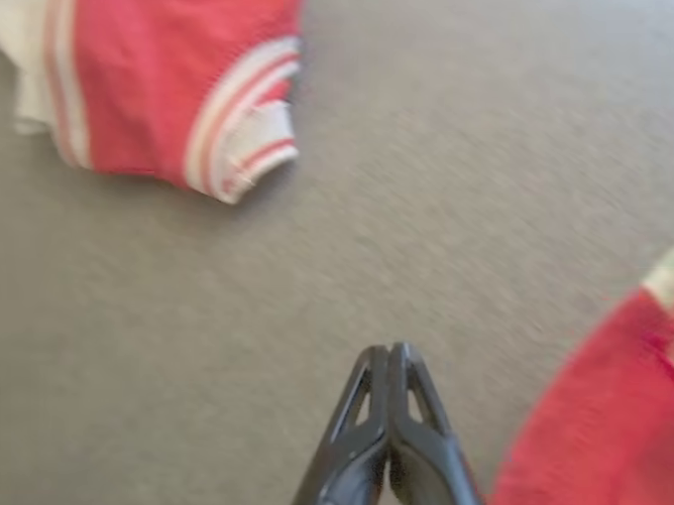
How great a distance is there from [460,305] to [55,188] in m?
0.19

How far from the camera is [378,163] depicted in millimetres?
224

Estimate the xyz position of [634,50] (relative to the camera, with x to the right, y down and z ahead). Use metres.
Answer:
(0.159, -0.108, 0.258)

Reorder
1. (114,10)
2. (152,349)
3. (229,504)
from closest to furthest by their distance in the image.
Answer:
(229,504), (152,349), (114,10)

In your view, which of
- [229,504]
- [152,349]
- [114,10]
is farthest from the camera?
[114,10]

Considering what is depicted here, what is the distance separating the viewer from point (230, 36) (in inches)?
9.50

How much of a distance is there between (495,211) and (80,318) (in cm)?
17.1

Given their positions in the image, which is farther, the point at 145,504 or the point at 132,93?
the point at 132,93

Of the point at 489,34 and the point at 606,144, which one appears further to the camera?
the point at 489,34

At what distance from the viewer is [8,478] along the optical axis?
176 millimetres

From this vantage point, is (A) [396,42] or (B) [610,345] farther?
(A) [396,42]

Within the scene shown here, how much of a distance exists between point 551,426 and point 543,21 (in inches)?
9.21

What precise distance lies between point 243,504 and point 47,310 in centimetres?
11.4

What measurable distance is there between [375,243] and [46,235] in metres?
0.14

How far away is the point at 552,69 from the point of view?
253 mm

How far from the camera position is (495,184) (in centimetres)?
21.0

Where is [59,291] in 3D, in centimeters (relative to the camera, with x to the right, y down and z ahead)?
(-11.2, 1.6, 21.1)

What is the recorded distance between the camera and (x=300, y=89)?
259 mm

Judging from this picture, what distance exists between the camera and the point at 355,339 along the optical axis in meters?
0.18

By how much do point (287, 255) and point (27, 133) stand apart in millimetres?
164

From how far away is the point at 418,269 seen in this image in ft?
0.63

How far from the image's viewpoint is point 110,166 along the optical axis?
0.23m

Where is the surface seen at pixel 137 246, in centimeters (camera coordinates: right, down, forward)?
(-8.3, -0.2, 21.7)
